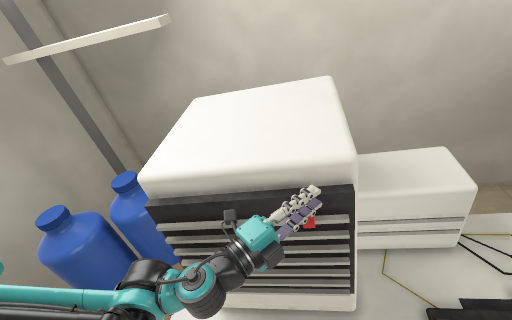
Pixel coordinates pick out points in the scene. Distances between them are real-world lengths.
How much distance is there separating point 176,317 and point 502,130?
2.33m

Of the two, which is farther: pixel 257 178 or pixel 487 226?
pixel 487 226

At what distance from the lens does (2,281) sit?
128.8cm

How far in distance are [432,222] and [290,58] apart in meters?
1.22

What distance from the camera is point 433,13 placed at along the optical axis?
1418 millimetres

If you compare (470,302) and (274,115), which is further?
(470,302)

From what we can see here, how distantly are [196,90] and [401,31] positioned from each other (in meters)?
1.36

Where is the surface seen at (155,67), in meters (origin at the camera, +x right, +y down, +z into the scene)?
(-0.710, -0.653, 1.805)

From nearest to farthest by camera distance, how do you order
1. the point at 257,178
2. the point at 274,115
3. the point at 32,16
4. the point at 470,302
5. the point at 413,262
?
1. the point at 257,178
2. the point at 274,115
3. the point at 470,302
4. the point at 413,262
5. the point at 32,16

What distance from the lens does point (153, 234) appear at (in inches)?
43.78

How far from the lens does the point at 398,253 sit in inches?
41.46

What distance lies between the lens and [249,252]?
0.42m

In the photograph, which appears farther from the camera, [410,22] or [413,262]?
[410,22]

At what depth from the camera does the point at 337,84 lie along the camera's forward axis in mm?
1722

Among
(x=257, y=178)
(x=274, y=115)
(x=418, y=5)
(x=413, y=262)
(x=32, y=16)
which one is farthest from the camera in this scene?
(x=32, y=16)

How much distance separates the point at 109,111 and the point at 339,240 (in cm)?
210.2

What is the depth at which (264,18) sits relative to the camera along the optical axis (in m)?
1.53

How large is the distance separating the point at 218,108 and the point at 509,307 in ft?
3.78

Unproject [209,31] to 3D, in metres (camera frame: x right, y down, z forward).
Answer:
(-0.294, -0.813, 1.617)

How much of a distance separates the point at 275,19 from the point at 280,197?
134.1 centimetres

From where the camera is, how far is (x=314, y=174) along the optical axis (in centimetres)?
54.9

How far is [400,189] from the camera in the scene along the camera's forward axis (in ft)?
2.90

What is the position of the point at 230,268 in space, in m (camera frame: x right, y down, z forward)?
(-0.040, 0.169, 0.399)
